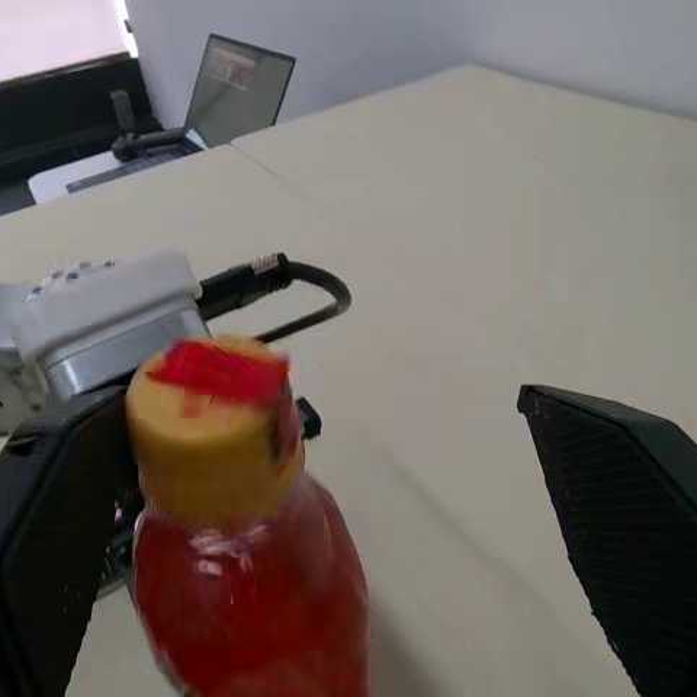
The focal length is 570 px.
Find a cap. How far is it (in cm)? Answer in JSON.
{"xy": [206, 416], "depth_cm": 9.0}
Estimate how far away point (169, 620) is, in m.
0.110
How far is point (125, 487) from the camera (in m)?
0.093
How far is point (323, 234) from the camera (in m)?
0.517
